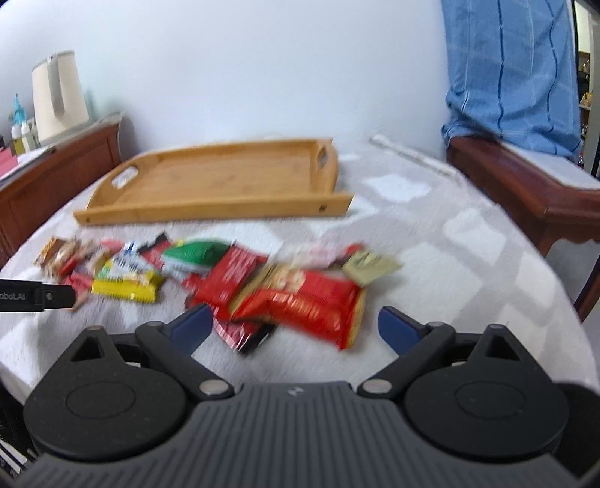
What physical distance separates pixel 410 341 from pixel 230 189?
31.0cm

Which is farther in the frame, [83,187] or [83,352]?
[83,187]

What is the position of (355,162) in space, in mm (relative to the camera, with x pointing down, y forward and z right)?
(-135, 467, 100)

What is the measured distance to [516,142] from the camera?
498mm

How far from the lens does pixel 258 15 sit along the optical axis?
539 mm

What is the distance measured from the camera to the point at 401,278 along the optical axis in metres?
0.233

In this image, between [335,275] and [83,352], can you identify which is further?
[335,275]

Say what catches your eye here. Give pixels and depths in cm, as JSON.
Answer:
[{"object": "large red snack bag", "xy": [311, 304], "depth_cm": 18.1}]

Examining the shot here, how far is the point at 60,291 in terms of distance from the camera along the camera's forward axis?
0.149m

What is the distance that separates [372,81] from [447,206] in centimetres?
46.3

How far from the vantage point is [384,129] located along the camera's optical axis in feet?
2.275

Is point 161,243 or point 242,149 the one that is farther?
point 242,149

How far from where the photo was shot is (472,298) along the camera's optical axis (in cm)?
21.2

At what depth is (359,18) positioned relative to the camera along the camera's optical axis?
0.521 meters

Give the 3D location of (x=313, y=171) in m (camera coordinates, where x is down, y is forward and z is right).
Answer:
(-0.098, 0.391, 0.023)

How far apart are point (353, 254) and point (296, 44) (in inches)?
24.40

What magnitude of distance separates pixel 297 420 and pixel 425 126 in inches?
31.34

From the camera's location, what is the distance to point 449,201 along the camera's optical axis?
0.346 m
